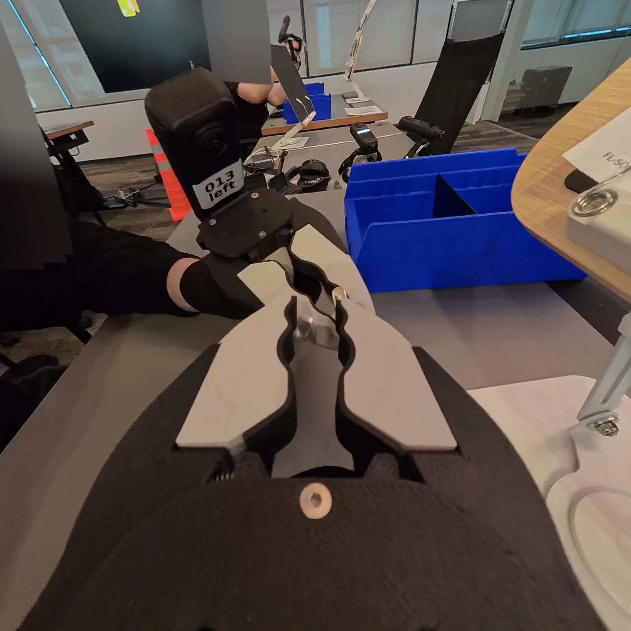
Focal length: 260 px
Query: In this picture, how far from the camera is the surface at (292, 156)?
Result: Maybe 120.3 cm.
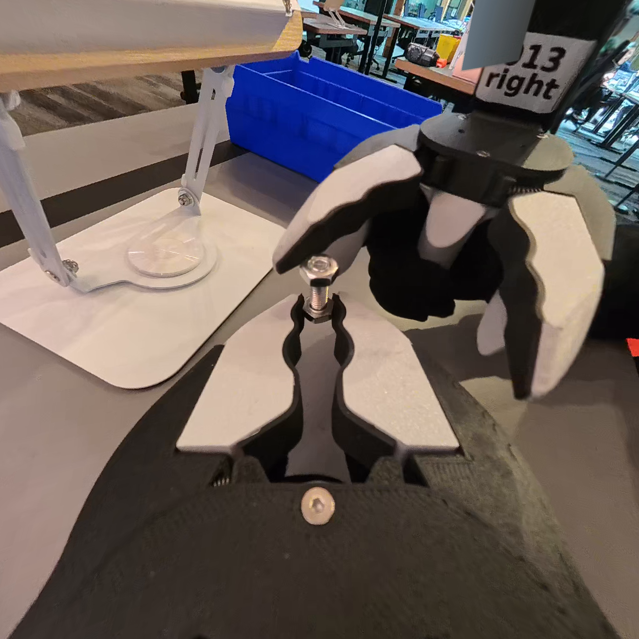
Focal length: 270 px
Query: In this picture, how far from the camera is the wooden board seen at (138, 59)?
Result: Maybe 11.9 cm.
